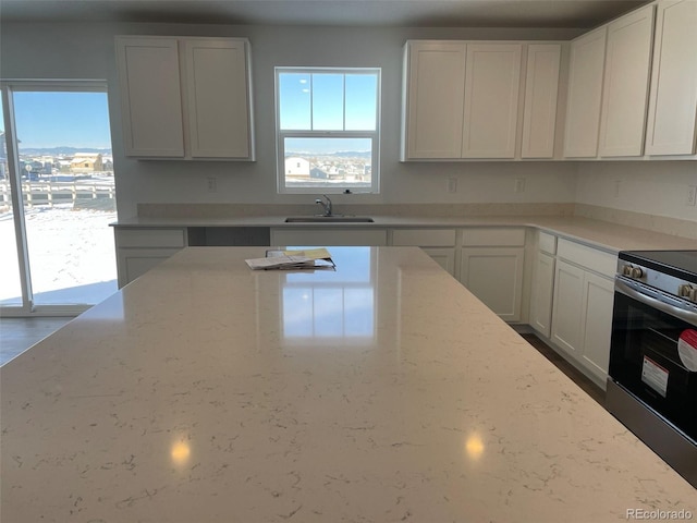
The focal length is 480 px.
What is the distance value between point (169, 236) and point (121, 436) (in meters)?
3.09

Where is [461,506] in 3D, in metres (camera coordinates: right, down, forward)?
(0.14, 0.31, 0.61)

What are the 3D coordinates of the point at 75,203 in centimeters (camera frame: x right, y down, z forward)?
(-245, -52, 433)

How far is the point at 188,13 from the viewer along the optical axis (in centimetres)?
364

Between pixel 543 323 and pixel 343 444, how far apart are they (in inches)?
125

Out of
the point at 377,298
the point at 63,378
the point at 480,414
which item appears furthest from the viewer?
the point at 377,298

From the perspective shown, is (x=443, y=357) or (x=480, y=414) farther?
(x=443, y=357)

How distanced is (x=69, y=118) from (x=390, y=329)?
13.5 ft

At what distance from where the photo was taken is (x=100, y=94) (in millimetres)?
4141

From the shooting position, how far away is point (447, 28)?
399 cm

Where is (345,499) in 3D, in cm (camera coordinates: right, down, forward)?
(0, 31, 62)

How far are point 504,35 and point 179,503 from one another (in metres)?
4.32

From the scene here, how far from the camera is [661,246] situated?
2682 mm

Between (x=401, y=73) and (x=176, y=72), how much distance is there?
179cm

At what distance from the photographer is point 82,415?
83 cm

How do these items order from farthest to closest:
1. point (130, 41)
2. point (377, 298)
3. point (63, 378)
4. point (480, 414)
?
1. point (130, 41)
2. point (377, 298)
3. point (63, 378)
4. point (480, 414)

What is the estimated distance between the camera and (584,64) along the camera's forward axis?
3582 mm

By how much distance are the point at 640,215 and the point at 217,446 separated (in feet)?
11.7

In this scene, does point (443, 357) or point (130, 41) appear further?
point (130, 41)

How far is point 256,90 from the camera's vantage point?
4.03m

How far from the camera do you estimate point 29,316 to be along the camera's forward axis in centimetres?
435

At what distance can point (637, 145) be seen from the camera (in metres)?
3.01

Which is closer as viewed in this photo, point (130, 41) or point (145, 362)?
point (145, 362)
